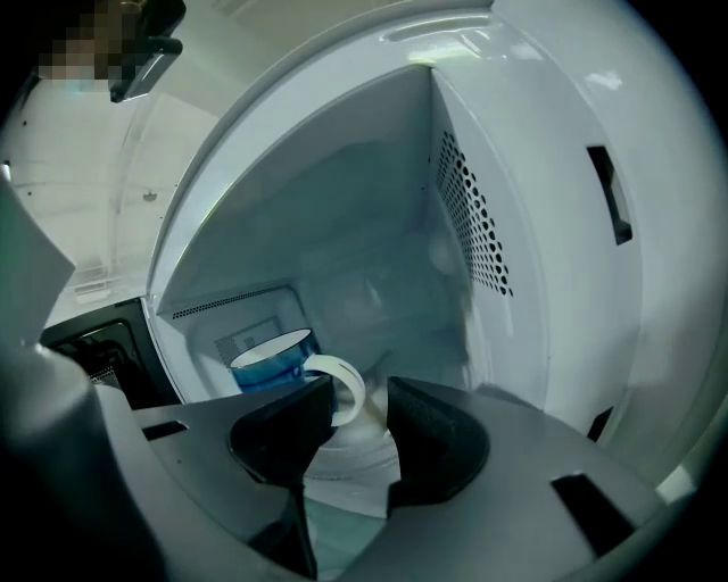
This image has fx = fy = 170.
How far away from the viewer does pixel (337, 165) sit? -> About 9.2 cm.
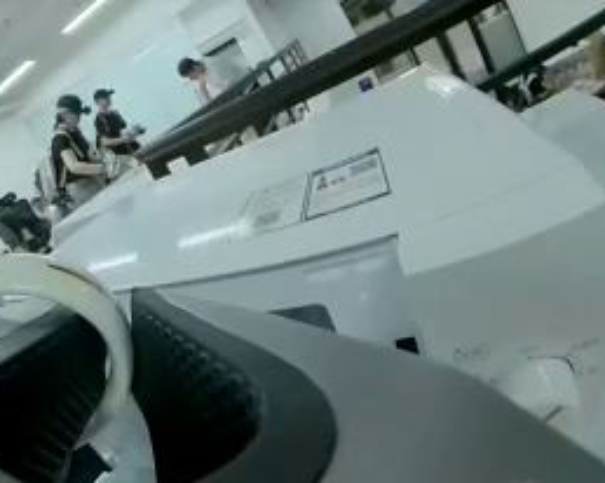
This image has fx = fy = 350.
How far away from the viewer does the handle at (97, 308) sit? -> About 9.1 cm.
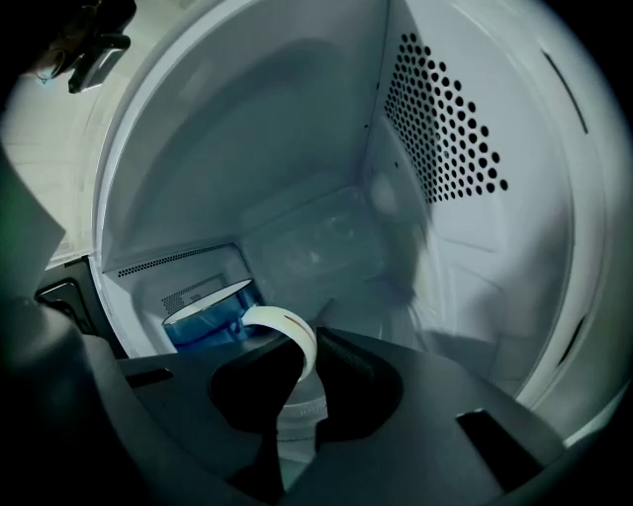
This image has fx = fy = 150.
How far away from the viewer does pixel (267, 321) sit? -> About 9.0 cm.
